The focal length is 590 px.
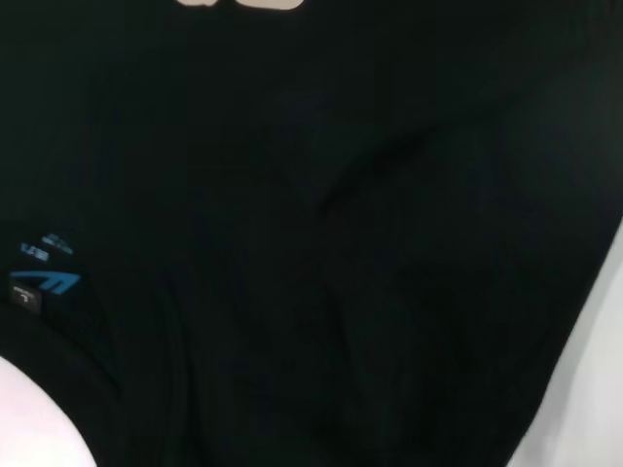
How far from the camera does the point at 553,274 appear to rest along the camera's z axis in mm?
209

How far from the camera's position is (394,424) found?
0.22 metres

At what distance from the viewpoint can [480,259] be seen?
21.7 cm

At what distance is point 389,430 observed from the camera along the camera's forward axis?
220 mm

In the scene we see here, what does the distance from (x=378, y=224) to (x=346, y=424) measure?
78 millimetres

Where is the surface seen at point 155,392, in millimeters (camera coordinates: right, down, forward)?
(-68, 66, 249)

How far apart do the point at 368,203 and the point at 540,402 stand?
0.310ft

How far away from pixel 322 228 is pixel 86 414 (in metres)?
0.13

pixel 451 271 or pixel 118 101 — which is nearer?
pixel 451 271

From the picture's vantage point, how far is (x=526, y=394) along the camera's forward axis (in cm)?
20.7

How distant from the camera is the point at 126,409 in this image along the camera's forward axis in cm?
25.3

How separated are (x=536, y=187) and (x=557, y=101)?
0.104 feet

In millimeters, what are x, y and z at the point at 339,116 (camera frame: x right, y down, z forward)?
(9, -48, 239)

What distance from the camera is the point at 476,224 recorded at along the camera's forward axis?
21.9 cm

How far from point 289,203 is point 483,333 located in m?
0.09

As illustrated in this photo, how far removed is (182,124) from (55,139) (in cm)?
6.6

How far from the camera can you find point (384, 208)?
230 millimetres

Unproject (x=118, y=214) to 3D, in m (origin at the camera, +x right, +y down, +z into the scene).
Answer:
(-0.089, -0.009, 0.265)

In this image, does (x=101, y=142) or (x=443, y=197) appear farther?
(x=101, y=142)

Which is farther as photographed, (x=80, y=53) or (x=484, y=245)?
(x=80, y=53)

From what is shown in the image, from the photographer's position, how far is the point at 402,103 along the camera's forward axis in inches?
9.11
